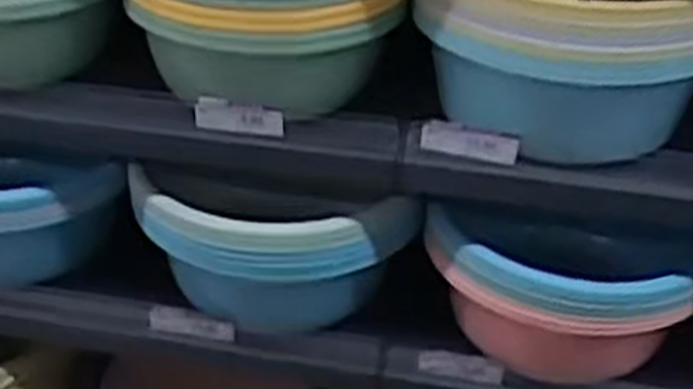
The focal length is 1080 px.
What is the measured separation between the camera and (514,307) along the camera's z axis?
1.29 metres

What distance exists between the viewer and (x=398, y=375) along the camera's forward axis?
1393 millimetres

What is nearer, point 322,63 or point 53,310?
point 322,63

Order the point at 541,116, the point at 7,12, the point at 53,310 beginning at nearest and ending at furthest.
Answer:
the point at 541,116
the point at 7,12
the point at 53,310

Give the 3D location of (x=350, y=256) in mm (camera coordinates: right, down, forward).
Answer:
(5, 75, 1314)

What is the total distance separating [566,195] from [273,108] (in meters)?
0.34

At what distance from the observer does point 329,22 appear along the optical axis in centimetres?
117.8

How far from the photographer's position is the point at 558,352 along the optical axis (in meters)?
1.31

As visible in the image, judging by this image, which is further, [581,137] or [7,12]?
[7,12]

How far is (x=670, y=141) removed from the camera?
1208 mm

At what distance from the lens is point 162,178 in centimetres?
143.8

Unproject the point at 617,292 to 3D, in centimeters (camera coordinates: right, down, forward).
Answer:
(30.8, 11.1, 124.8)

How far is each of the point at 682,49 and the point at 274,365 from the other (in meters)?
0.64

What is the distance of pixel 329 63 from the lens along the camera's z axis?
47.95 inches

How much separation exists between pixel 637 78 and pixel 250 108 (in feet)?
1.39

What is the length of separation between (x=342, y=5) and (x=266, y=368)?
0.51 m

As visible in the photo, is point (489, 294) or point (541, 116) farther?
point (489, 294)

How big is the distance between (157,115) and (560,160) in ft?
1.53

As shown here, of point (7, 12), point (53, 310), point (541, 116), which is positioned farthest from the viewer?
point (53, 310)

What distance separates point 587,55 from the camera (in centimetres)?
111.2

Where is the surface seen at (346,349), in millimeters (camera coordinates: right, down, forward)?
(0, 198, 1384)

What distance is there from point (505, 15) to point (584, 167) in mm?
201

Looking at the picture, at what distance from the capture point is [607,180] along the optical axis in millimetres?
1211
